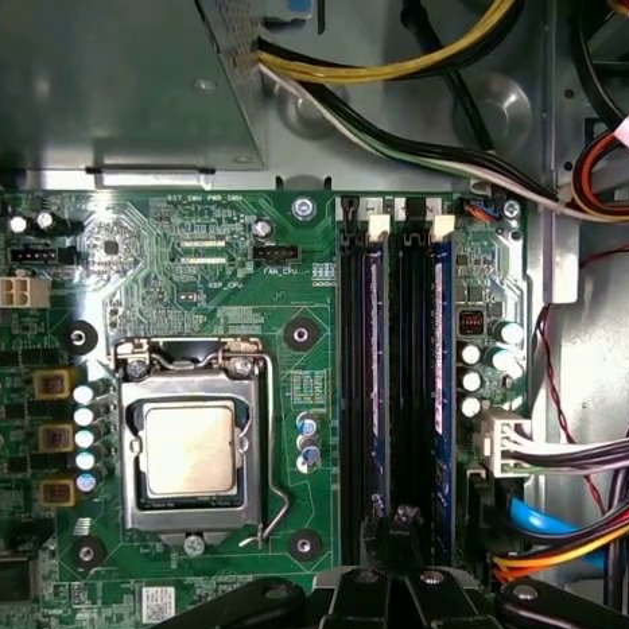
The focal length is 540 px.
viewer distance to the CPU socket	0.180 meters.
width (the CPU socket)	0.047 meters.
approx. length of the CPU socket	0.067 meters.
estimated 3D distance, the green motherboard at pixel (x=209, y=257) to the CPU socket at pixel (x=190, y=451)	0.066 meters.
lens-to-green motherboard distance	0.184 meters.
